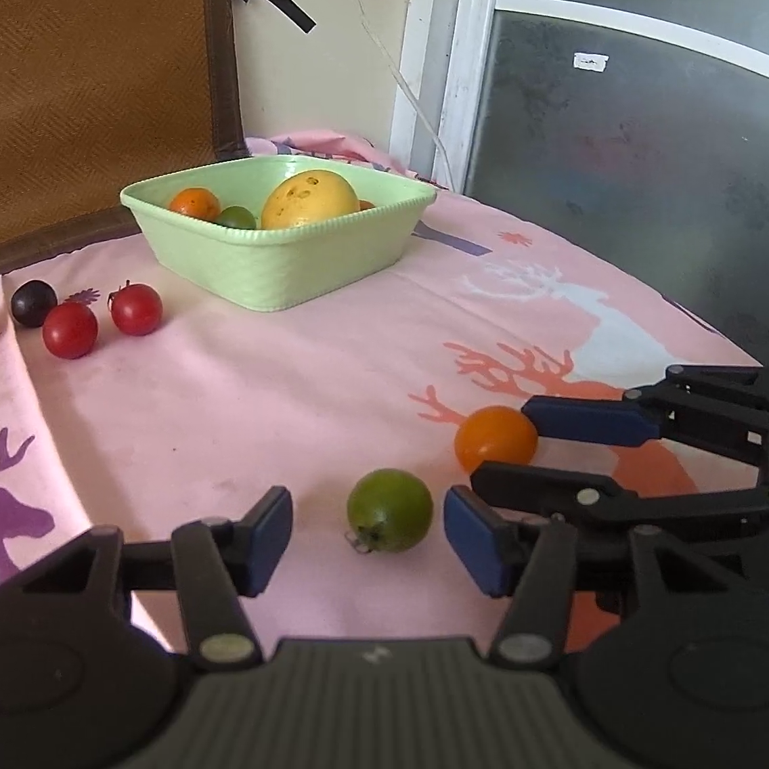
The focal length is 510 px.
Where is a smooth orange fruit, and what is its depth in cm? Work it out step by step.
Position in the image: (495, 437)
Opposite edges: (453, 444), (536, 430)
Span in pixels = sqrt((536 - 453)^2 + (444 - 430)^2) = 84 px
Actual span ≈ 3.3 cm
Depth = focal length * actual span / span in pixels = 510 * 3.3 / 84 = 20.0 cm
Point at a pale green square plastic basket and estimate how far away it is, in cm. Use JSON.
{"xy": [254, 267], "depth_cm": 25.2}
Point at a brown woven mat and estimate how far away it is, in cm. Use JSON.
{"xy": [38, 97], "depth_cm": 32.5}
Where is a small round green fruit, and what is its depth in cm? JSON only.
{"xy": [390, 509], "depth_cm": 14.5}
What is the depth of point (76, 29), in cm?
31.2
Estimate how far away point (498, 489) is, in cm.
17.2
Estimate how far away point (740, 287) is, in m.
0.412
